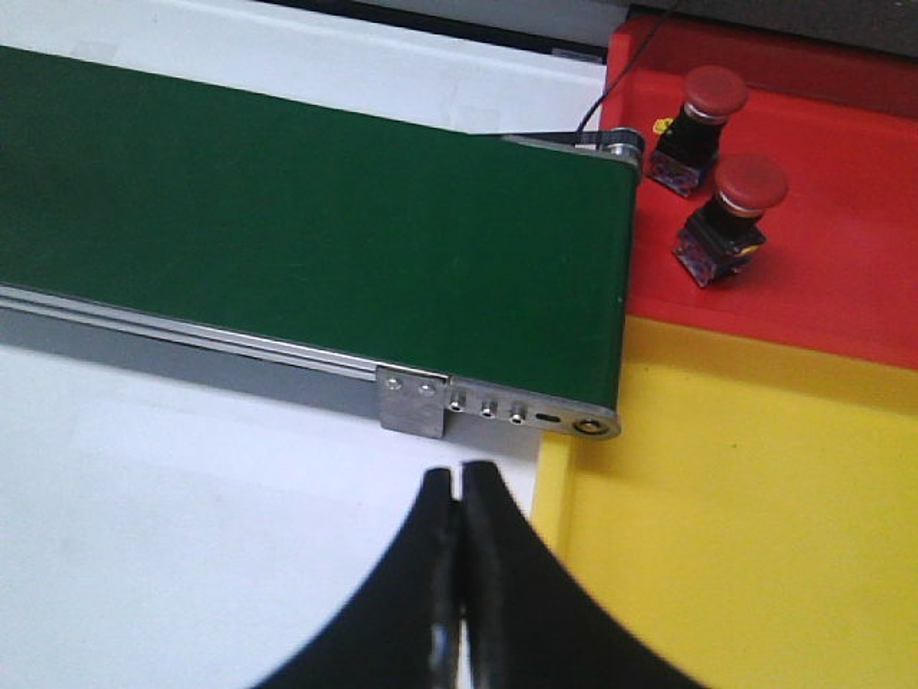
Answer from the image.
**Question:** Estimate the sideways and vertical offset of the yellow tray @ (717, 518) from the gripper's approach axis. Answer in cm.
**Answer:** right 12.9 centimetres, then down 14.6 centimetres

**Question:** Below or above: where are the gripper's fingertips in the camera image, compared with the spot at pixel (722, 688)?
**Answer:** above

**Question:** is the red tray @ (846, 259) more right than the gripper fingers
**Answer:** yes

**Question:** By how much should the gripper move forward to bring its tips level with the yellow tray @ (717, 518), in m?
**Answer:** ~0.207 metres

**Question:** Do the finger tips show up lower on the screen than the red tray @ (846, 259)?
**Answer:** yes

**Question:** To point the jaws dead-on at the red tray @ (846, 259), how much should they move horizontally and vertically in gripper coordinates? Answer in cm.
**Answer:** right 24.3 centimetres, then down 4.6 centimetres

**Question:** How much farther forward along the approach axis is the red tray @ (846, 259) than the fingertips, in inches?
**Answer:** ~13.4 inches

